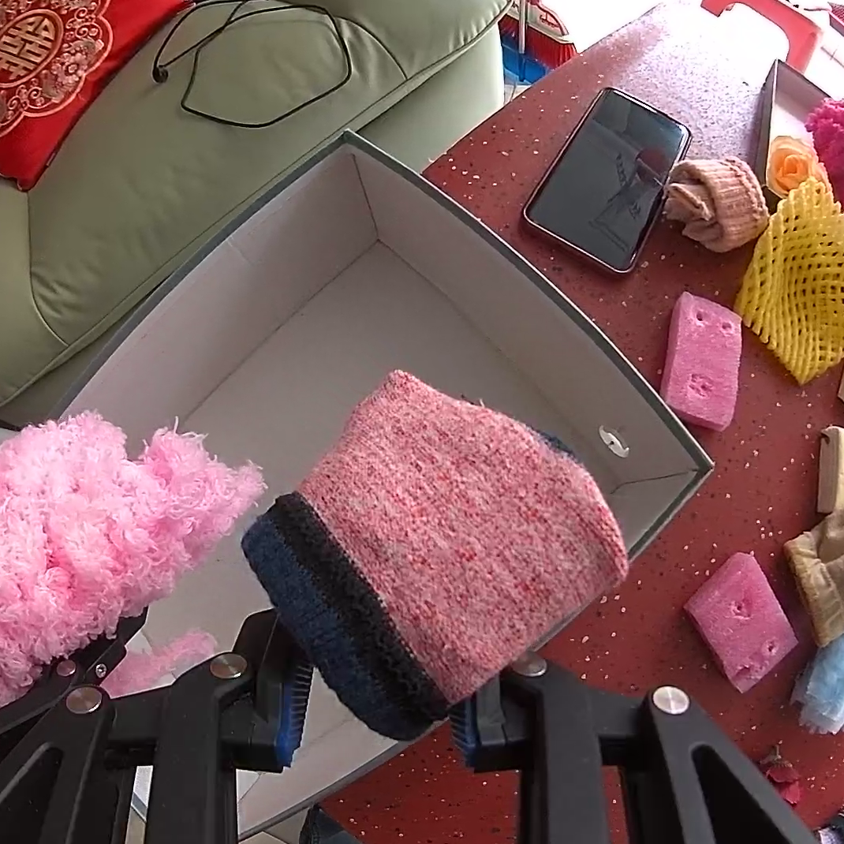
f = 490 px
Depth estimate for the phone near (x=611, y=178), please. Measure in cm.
25.0 cm.
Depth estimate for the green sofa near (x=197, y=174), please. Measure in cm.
45.4 cm.
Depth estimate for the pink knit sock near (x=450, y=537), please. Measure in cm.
7.6 cm.
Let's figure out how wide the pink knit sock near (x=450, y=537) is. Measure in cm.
I'd put it at 5.5 cm.
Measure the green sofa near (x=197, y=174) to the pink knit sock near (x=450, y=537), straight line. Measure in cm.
roughly 54.0 cm
